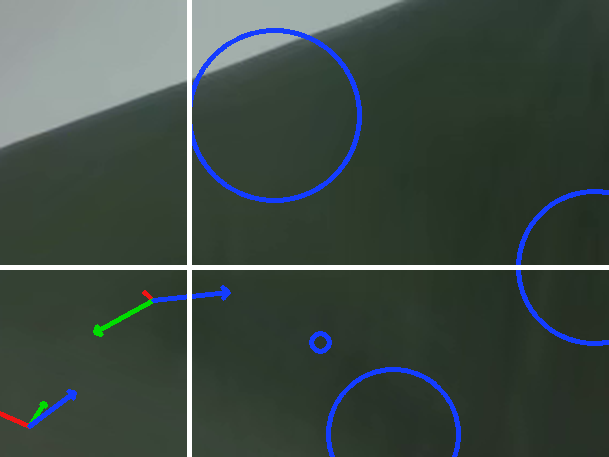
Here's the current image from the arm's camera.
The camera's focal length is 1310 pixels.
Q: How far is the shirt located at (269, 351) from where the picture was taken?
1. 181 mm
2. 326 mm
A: 2
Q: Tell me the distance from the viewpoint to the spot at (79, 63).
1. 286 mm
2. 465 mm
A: 2
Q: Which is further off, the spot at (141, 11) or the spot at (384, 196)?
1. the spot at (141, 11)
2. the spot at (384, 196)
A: 1
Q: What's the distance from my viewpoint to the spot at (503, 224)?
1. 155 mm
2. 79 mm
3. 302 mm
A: 3
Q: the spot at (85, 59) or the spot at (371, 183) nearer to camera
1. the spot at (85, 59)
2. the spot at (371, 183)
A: 2
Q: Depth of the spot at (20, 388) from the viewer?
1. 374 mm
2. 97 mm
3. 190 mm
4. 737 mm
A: 1
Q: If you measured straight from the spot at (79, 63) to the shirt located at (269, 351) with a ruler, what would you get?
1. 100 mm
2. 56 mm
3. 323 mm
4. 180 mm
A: 4
